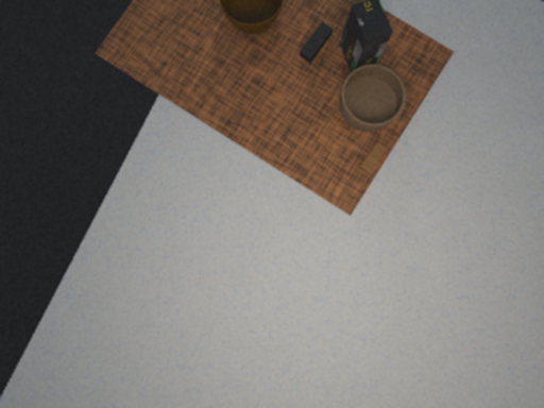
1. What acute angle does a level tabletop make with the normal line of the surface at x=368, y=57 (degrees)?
~0°
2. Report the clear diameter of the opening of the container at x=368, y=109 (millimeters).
~100 mm
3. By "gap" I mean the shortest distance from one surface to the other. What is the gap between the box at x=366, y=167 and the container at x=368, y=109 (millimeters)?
~19 mm
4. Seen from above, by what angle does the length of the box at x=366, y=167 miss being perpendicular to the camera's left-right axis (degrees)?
~36°
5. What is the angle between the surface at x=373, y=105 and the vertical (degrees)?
~90°
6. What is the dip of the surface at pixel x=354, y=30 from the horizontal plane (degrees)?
~90°
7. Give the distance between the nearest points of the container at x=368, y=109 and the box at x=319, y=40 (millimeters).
~75 mm
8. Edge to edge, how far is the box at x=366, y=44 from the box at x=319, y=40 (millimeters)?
~23 mm
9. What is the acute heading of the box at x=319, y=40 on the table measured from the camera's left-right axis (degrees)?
~54°
